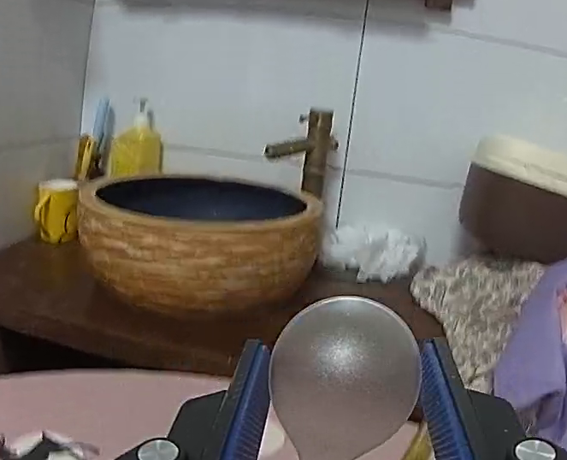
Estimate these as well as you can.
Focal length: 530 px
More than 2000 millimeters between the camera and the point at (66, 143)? No
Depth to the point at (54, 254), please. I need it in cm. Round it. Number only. 90
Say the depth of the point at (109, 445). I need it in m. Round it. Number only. 0.44
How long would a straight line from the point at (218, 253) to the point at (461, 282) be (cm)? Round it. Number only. 42
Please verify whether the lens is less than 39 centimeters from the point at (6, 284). No
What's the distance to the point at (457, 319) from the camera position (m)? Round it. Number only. 0.80
